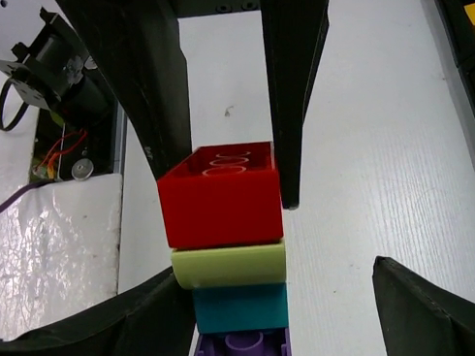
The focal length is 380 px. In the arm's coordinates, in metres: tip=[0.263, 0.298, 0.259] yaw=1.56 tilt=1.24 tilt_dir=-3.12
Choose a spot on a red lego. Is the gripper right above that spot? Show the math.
Red lego: pixel (219, 195)
Spot straight below the gripper: (286, 264)
Error right in the picture ≈ -0.011 m
Error up in the picture ≈ 0.005 m
Picture right, in the arm's axes = (cos(yaw), sin(yaw)) = (cos(1.56), sin(1.56)) = (0.011, 1.000)
Picture up, in the arm's axes = (-sin(yaw), cos(yaw)) = (-1.000, 0.011)
Move = error right × picture right + error up × picture up = -0.011 × (0.011, 1.000) + 0.005 × (-1.000, 0.011) = (-0.005, -0.011) m
Goal = tip + move = (0.263, 0.298) + (-0.005, -0.011) = (0.258, 0.287) m
Distance to move = √((-0.005)² + (-0.011)²) = 0.012 m
Lined up (within 0.02 m)? 0.012 < 0.02, so yes
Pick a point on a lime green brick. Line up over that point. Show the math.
Lime green brick: pixel (233, 266)
Spot straight below the gripper: (286, 264)
Error right in the picture ≈ -0.011 m
Error up in the picture ≈ -0.010 m
Picture right, in the arm's axes = (cos(yaw), sin(yaw)) = (cos(1.56), sin(1.56)) = (0.011, 1.000)
Picture up, in the arm's axes = (-sin(yaw), cos(yaw)) = (-1.000, 0.011)
Move = error right × picture right + error up × picture up = -0.011 × (0.011, 1.000) + (-0.010) × (-1.000, 0.011) = (0.010, -0.011) m
Goal = tip + move = (0.263, 0.298) + (0.010, -0.011) = (0.273, 0.287) m
Distance to move = √(0.010² + (-0.011)²) = 0.015 m
Lined up before moving (within 0.02 m)? 0.015 < 0.02, so yes
